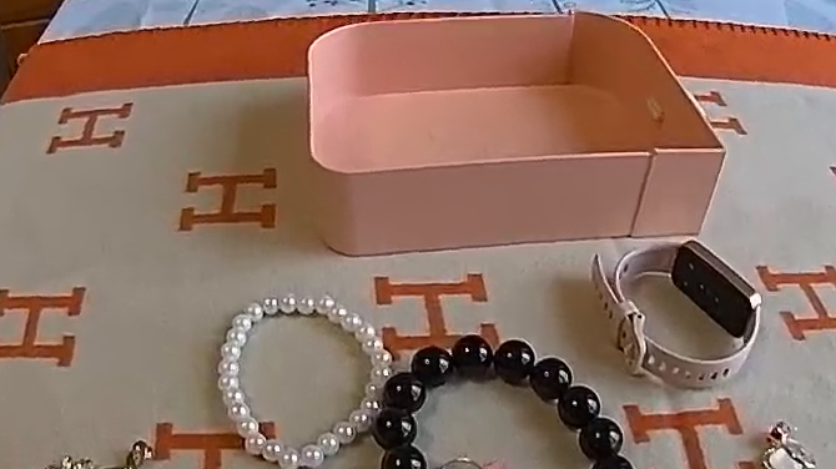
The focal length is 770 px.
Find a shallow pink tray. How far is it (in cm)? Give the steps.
Location: (457, 130)
Endpoints: (309, 141), (703, 116)
Span in pixels = sqrt((703 - 309)**2 + (141 - 116)**2) = 395 px
Real span ~ 19.3 cm
Distance = focal length * real span / span in pixels = 770 * 19.3 / 395 = 37.6 cm
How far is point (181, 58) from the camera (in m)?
0.45
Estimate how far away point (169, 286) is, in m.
0.32
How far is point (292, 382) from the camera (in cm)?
28.8
